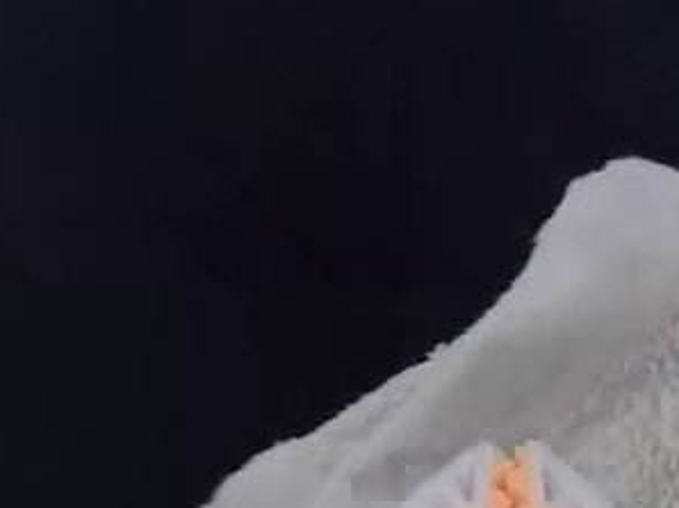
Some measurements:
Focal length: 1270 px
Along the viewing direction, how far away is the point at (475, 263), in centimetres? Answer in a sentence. It's 23.7cm away.
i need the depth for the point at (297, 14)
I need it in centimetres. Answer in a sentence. I'd say 31.7cm.
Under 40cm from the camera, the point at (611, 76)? Yes.
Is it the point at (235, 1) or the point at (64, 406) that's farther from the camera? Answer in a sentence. The point at (235, 1), it's more distant.
